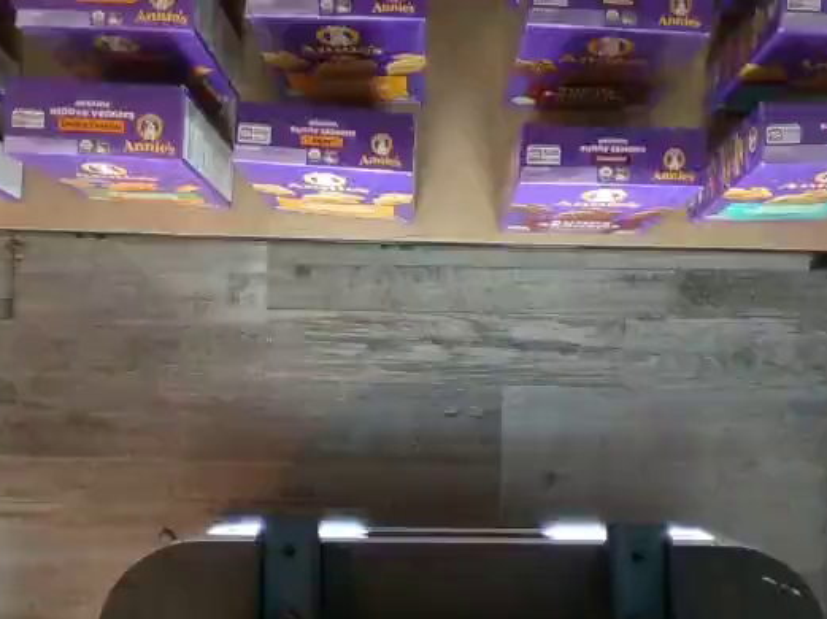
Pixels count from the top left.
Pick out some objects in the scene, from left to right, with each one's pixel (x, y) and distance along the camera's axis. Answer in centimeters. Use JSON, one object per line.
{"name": "purple cracker box", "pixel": [100, 140], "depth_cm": 73.7}
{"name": "purple cracker box", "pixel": [196, 43], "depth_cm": 77.2}
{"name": "purple cracker box", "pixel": [334, 161], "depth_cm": 73.2}
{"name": "purple cracker box", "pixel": [353, 51], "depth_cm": 79.7}
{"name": "purple cracker box", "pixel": [567, 178], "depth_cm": 72.7}
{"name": "purple cracker box", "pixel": [572, 53], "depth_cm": 77.6}

